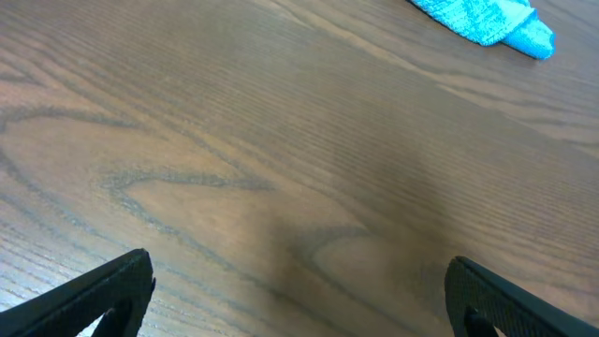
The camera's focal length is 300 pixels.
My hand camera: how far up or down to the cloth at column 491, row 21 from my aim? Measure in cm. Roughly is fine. 8 centimeters up
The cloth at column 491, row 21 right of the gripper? yes
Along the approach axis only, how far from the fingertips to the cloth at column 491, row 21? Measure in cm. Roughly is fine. 31 centimeters
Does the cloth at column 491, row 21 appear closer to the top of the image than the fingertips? yes
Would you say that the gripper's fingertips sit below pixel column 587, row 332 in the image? no
